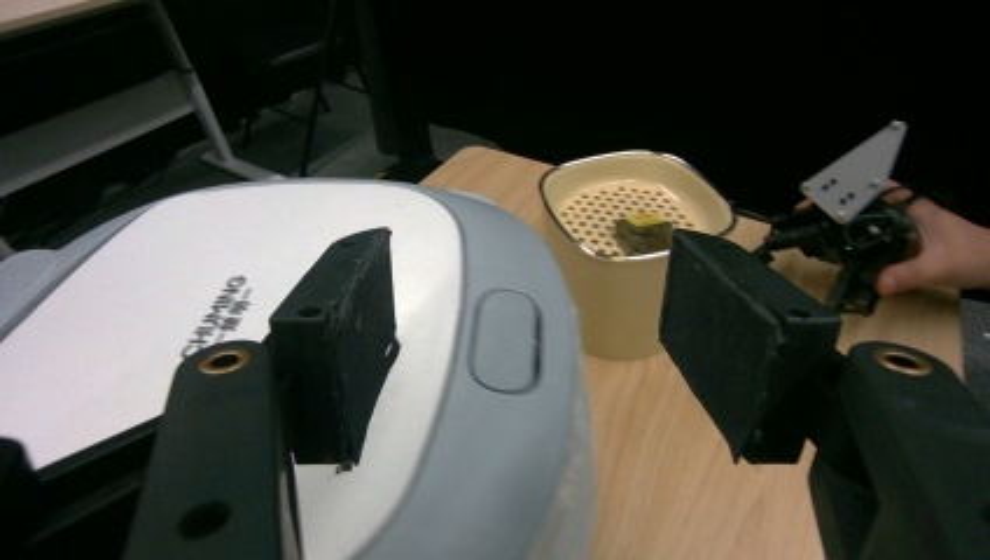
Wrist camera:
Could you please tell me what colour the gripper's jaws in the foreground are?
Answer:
The gripper's jaws are black.
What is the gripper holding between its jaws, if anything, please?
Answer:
Nothing at all
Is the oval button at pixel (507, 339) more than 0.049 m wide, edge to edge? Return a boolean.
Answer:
False
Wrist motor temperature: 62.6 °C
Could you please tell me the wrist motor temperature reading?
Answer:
62.6 °C
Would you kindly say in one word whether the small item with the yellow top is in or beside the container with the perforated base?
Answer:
In
